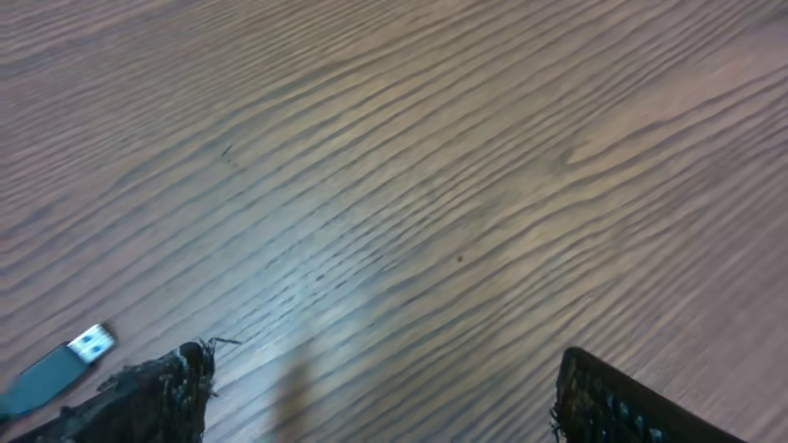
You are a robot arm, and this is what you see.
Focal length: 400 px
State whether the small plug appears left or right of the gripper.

Left.

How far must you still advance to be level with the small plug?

5.9 cm.

